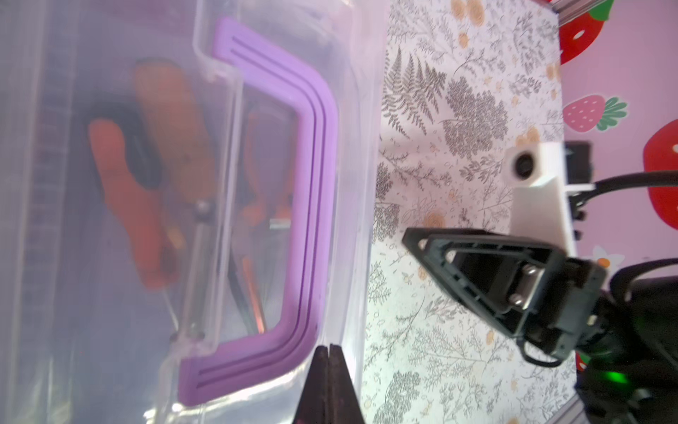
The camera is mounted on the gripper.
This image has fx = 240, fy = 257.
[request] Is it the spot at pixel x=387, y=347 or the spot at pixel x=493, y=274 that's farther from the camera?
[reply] the spot at pixel x=387, y=347
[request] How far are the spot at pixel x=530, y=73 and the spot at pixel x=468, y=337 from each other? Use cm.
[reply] ~42.8 centimeters
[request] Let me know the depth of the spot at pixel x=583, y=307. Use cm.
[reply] ~15.0 centimeters
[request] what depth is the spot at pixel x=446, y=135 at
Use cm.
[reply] ~31.8 centimeters
